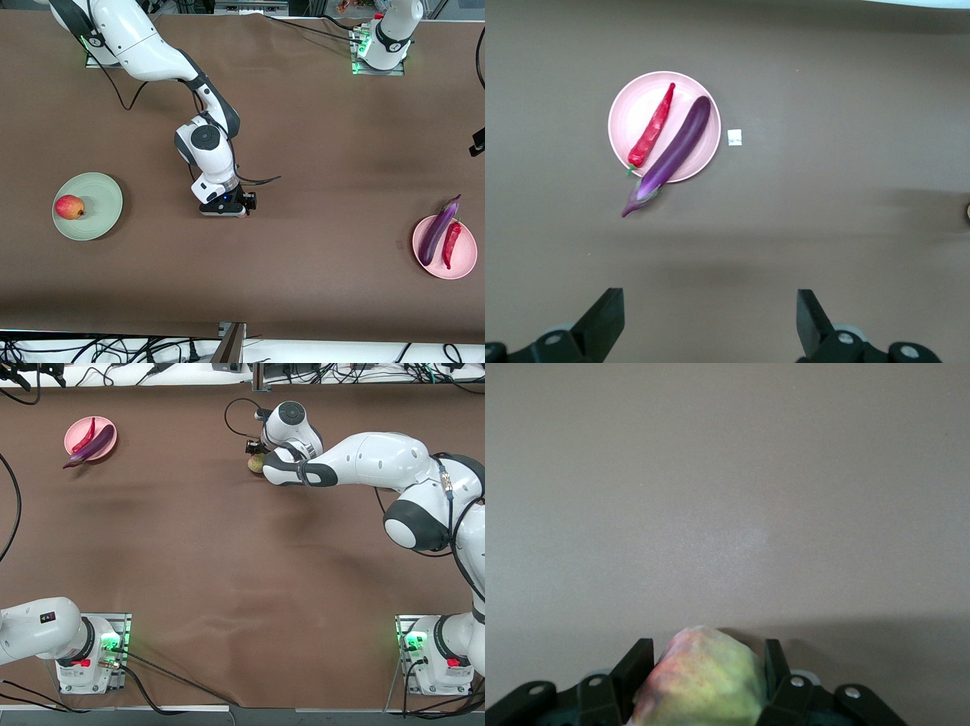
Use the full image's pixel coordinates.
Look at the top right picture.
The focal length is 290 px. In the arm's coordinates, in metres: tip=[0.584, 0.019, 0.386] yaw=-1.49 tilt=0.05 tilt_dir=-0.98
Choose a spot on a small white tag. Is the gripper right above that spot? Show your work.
Small white tag: pixel (735, 137)
Spot straight below the gripper: (715, 205)
Gap right in the image ≈ 0.041 m
Gap up in the image ≈ 0.127 m
Image right, in the arm's axes = (cos(yaw), sin(yaw)) = (cos(-1.49), sin(-1.49)) = (0.081, -0.997)
Image up, in the arm's axes = (-sin(yaw), cos(yaw)) = (0.997, 0.081)
Move = gap right × image right + gap up × image up = 0.041 × (0.081, -0.997) + 0.127 × (0.997, 0.081) = (0.130, -0.031) m
Goal = tip + move = (0.584, 0.019) + (0.130, -0.031) = (0.714, -0.012) m
Distance to move = √(0.130² + (-0.031)²) = 0.134 m
Lined up (within 0.02 m)? 0.134 ≥ 0.02, so no
